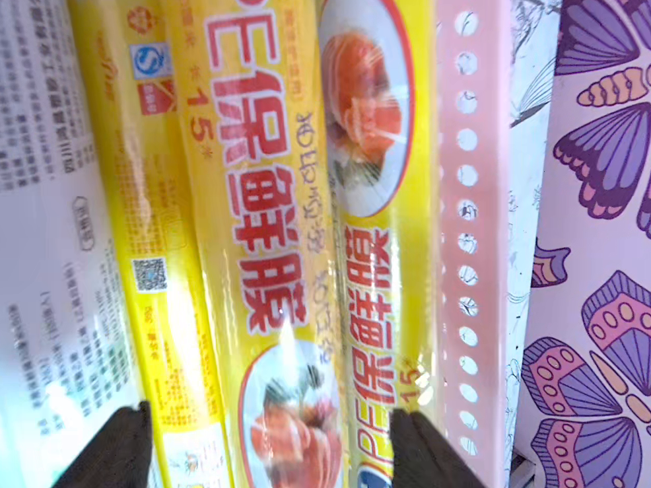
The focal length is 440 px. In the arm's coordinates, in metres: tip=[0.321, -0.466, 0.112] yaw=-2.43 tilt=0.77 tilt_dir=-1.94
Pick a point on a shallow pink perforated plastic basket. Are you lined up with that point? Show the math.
Shallow pink perforated plastic basket: pixel (463, 125)
Spot straight below the gripper: (160, 341)
Gap right in the picture ≈ 0.103 m
Gap up in the picture ≈ 0.061 m
Picture right, in the arm's axes = (cos(yaw), sin(yaw)) = (cos(-2.43), sin(-2.43)) = (-0.757, -0.653)
Picture up, in the arm's axes = (-sin(yaw), cos(yaw)) = (0.653, -0.757)
Move = gap right × picture right + gap up × picture up = 0.103 × (-0.757, -0.653) + 0.061 × (0.653, -0.757) = (-0.038, -0.113) m
Target = tip + move = (0.321, -0.466) + (-0.038, -0.113) = (0.283, -0.579) m
Length of the move = √((-0.038)² + (-0.113)²) = 0.119 m
Lined up (within 0.02 m)? 0.119 ≥ 0.02, so no
